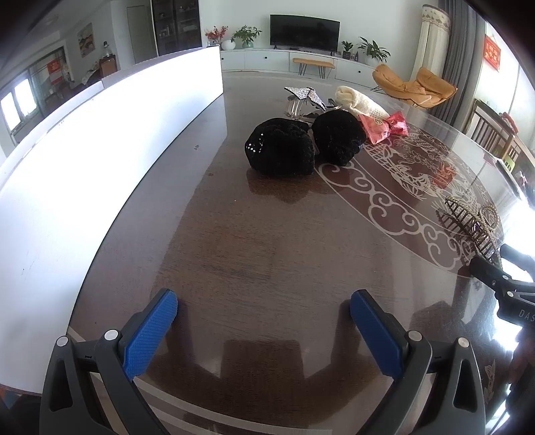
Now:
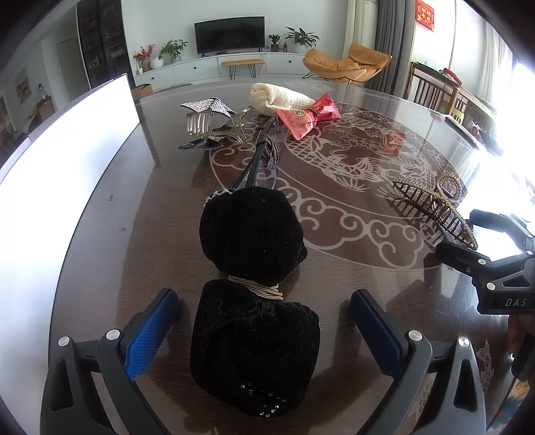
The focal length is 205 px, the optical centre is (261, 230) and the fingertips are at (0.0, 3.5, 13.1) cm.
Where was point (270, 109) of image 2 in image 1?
[353, 111]
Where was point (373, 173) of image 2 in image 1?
[430, 188]
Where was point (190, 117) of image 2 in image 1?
[291, 101]
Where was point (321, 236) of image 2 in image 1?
[387, 222]
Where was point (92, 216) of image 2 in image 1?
[174, 158]
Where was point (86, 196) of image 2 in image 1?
[169, 140]
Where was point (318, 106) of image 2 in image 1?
[392, 120]
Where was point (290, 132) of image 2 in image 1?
[368, 136]
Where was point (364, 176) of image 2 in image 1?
[424, 188]
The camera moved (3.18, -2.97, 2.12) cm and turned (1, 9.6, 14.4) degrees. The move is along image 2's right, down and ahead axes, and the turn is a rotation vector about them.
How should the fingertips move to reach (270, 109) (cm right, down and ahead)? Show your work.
Match in image 1: (353, 111)
Lens distortion: too large to triangulate
Depth ~ 23.1 cm
Right of the camera ~ 1.1 cm
Down from the camera ~ -15.5 cm
From the fingertips = (right, down, depth) - fingertips = (1.1, -15.5, 23.1) - (0.0, 3.5, 13.1) = (1.1, -19.0, 10.0) cm
Between the fingers? no
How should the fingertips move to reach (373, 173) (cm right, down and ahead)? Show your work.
Match in image 1: (430, 188)
Lens distortion: too large to triangulate
Depth ~ 18.2 cm
Right of the camera ~ 11.4 cm
Down from the camera ~ -5.8 cm
From the fingertips = (right, down, depth) - fingertips = (11.4, -5.8, 18.2) - (0.0, 3.5, 13.1) = (11.4, -9.3, 5.1) cm
Between the fingers? no
